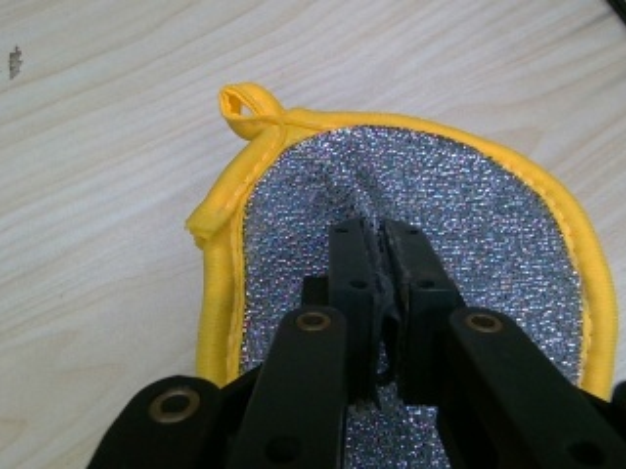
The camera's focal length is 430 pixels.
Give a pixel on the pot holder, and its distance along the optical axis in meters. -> (468, 210), 0.145 m
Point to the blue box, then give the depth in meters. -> not visible
